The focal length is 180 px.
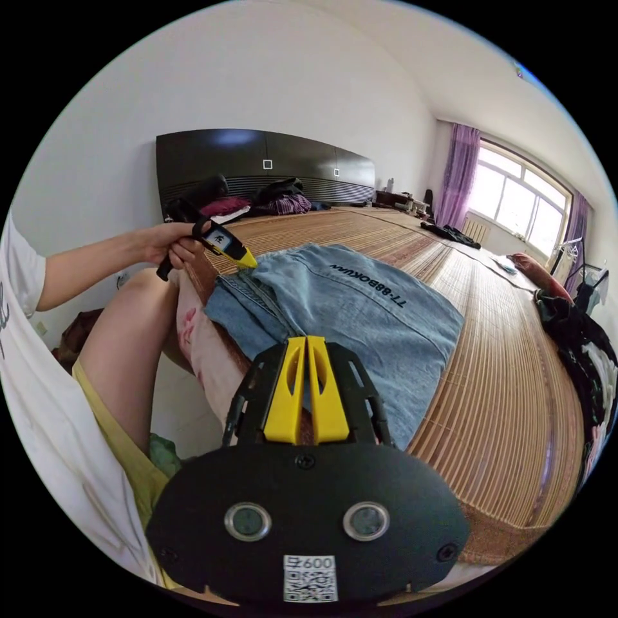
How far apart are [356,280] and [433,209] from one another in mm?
3737

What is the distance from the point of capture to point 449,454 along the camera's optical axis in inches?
4.87

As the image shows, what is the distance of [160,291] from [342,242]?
0.512 metres

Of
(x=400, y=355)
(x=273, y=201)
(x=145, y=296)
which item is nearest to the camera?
(x=400, y=355)

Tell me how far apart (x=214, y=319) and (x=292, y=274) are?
0.131 meters

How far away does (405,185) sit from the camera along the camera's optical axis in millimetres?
2026

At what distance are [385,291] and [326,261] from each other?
4.72 inches

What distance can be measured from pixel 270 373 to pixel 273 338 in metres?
0.127

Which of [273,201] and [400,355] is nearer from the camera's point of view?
[400,355]

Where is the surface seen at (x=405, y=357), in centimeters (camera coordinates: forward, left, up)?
(18.1, -10.4, -4.1)

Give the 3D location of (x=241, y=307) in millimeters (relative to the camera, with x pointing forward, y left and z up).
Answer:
(243, 93, 17)

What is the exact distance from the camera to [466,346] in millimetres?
235

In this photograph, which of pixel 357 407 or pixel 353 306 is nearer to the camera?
pixel 357 407

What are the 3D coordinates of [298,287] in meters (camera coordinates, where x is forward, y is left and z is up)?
(0.249, 0.015, 0.045)

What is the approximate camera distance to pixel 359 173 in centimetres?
140.8

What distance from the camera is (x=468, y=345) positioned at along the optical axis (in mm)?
237

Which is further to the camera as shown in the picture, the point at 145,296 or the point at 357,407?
the point at 145,296

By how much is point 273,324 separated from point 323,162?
154.9cm

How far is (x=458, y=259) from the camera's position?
1.875 ft

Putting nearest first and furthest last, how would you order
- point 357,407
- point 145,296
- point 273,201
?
point 357,407 → point 145,296 → point 273,201

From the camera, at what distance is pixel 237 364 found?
19.9cm

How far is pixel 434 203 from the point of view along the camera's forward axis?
2492 millimetres

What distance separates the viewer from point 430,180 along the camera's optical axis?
2.309 meters
